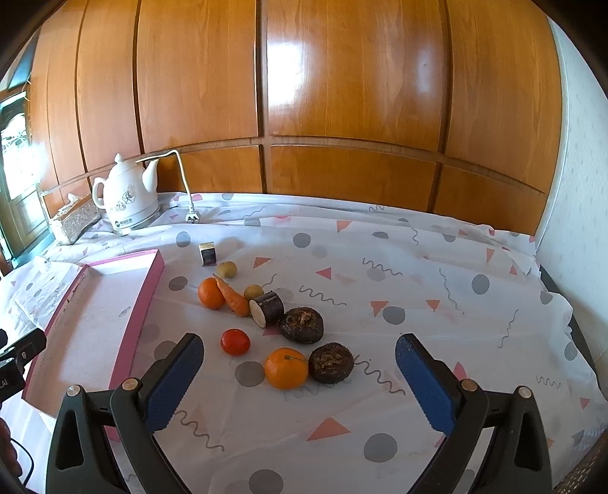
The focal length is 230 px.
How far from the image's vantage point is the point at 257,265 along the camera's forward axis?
358mm

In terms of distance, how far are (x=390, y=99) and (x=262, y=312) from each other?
0.447 metres

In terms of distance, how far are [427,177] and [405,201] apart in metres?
0.078

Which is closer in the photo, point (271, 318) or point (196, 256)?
point (271, 318)

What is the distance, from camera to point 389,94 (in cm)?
34.3

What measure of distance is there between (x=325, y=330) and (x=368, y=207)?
32.1cm

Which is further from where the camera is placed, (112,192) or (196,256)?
(112,192)

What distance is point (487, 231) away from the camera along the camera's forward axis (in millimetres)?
396

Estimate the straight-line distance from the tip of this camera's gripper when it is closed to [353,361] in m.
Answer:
0.111

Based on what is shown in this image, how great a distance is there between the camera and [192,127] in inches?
17.74

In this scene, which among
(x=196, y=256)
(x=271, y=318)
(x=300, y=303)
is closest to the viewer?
(x=271, y=318)

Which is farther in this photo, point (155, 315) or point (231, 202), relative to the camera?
point (231, 202)

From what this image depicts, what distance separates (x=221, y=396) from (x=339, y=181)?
451 millimetres

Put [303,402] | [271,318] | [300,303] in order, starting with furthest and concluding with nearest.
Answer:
[300,303] → [271,318] → [303,402]

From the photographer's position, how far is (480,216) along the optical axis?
43.6cm

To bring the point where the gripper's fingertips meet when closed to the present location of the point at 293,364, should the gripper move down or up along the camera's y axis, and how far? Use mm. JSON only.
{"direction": "down", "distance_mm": 51}

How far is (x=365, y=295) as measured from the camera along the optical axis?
30.8 cm

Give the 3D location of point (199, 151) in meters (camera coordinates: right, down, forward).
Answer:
(-0.244, -0.278, 0.488)

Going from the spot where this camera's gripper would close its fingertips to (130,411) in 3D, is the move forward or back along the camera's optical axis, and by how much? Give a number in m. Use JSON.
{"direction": "back", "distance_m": 0.082}

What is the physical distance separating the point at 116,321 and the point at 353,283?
34.5 centimetres

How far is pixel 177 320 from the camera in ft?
0.854

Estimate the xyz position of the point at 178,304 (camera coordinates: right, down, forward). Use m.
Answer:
(-0.161, 0.053, 0.282)

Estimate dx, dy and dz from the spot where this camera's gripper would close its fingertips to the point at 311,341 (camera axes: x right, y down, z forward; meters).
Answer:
(0.012, 0.044, 0.110)

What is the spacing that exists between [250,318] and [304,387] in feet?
0.357

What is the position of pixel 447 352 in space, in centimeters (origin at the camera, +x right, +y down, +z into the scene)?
(17.7, 10.4, 22.3)

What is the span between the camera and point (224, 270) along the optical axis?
0.323m

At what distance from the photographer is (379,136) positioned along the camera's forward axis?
40.1 cm
